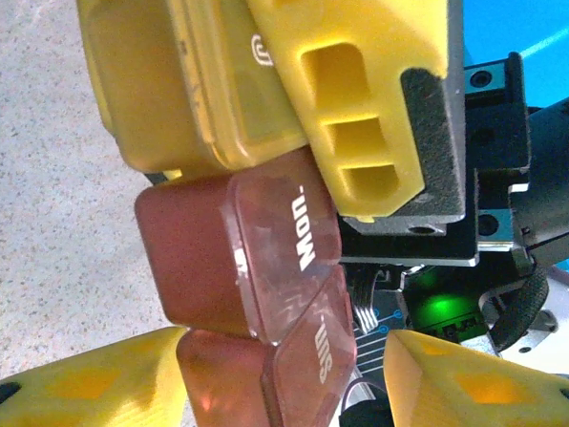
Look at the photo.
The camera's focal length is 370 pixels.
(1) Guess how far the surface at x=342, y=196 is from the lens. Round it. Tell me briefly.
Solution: 3 inches or so.
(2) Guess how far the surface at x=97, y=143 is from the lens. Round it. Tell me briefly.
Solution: 15 inches or so.
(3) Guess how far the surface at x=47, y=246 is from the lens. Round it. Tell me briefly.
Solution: 11 inches or so.
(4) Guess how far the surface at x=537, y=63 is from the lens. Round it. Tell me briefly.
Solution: 18 inches or so.
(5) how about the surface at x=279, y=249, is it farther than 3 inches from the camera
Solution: No.
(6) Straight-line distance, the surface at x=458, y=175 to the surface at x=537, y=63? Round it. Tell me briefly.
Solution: Close to 20 inches.
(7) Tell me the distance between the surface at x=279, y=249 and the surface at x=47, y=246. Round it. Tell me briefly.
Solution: That's roughly 12 inches.
